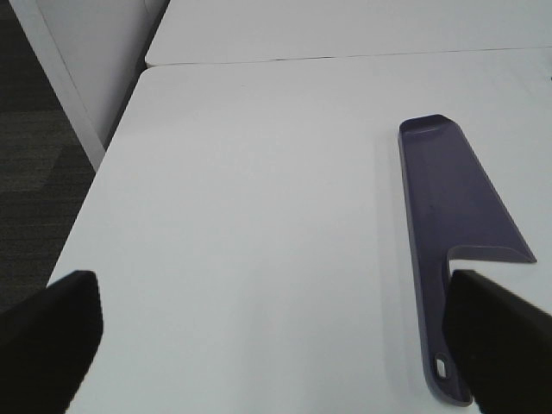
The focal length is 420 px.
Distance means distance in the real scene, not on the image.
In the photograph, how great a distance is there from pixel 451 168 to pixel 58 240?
4.136 feet

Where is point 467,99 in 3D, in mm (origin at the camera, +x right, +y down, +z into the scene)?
(263, -121, 587)

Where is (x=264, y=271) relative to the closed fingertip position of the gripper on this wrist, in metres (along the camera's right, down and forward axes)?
(-0.010, 0.053, 0.312)

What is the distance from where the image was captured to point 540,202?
0.468m

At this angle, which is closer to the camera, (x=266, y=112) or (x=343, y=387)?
(x=343, y=387)

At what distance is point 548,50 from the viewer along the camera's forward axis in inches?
25.47

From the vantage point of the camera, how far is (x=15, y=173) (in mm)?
1584

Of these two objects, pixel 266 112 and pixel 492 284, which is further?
pixel 266 112

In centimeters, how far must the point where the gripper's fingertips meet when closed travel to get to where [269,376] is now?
27.7

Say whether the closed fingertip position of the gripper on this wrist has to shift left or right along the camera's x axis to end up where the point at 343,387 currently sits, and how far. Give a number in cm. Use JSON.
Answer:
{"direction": "right", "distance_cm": 5.8}

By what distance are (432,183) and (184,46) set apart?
1.530ft

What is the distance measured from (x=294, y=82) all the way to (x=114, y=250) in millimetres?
350

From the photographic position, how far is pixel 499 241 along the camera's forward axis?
44.0 cm

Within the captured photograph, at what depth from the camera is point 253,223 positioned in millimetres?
472

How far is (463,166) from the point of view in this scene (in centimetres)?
50.8

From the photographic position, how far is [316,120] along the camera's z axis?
57.9 cm

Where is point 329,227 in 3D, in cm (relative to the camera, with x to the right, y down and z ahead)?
(6.1, 4.3, 46.4)

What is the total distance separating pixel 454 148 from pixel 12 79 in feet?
6.921

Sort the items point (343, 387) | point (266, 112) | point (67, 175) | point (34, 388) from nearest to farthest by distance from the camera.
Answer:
point (34, 388), point (343, 387), point (266, 112), point (67, 175)

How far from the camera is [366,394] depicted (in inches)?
13.86

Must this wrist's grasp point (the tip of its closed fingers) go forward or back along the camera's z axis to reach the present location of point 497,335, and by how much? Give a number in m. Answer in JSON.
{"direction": "back", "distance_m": 0.023}

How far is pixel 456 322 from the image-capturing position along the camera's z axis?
116 mm

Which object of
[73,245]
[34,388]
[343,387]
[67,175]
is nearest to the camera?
[34,388]

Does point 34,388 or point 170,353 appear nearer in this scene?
point 34,388

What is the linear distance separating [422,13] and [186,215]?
1.797 ft

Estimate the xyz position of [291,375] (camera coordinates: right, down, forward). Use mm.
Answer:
(15, 160, 365)

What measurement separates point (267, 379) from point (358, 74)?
17.73 inches
